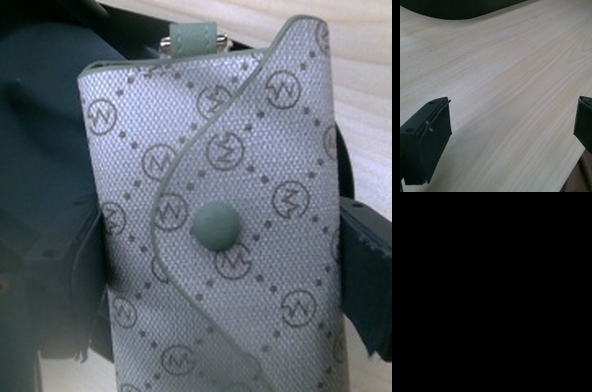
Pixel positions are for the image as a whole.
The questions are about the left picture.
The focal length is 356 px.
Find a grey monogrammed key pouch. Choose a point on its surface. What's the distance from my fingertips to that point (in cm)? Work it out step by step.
Where the fingertips would meet: pixel (210, 223), depth ≈ 11.2 cm
Grey monogrammed key pouch: pixel (221, 229), depth ≈ 7.5 cm
Forward = object depth - fingertip depth = 7.5 - 11.2 = -3.7 cm
Right of the fingertips ≈ -0.1 cm
Down from the fingertips ≈ -0.1 cm
Total distance = √(forward² + right² + down²) = √((-3.7)² + (-0.1)² + (-0.1)²) = 3.7 cm
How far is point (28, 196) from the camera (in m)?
0.220
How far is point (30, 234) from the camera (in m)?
0.215
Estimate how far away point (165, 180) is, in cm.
7.7
